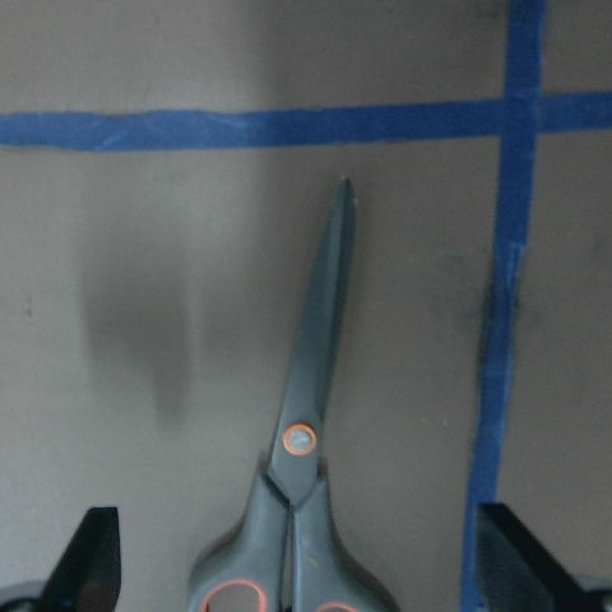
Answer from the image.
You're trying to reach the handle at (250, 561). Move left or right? left
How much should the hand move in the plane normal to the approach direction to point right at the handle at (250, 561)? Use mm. left: 11 millimeters, down: 35 millimeters
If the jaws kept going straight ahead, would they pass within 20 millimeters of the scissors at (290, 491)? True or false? true
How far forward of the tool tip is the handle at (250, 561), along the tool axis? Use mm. roughly 41 millimeters
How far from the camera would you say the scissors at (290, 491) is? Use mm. roughly 198 millimeters
